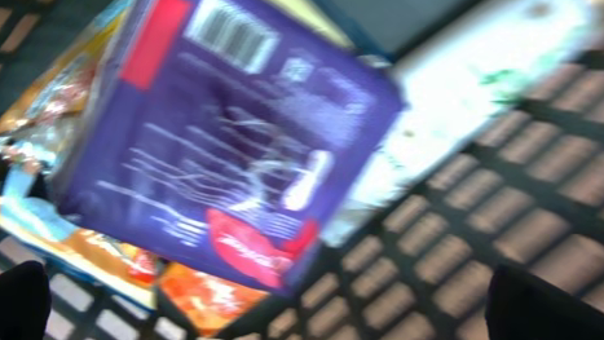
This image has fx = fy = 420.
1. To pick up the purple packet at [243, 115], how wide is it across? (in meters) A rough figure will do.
0.12 m.
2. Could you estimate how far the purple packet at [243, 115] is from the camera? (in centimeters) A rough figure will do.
18 cm.
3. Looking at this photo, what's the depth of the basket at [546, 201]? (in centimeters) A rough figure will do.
19 cm.
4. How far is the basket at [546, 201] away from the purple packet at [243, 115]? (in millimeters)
141 mm.
